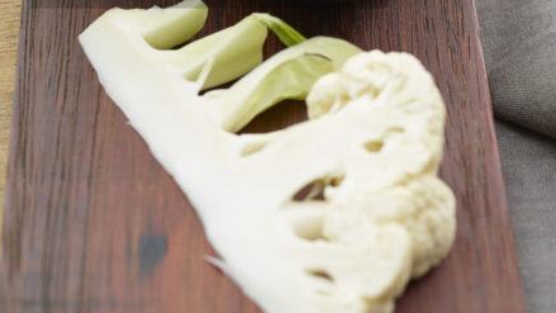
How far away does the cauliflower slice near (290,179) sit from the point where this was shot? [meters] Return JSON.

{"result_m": 0.517}

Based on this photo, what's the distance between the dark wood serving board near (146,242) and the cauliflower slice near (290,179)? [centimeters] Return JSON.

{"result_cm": 4.1}

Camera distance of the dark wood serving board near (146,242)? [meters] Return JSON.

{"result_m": 0.512}

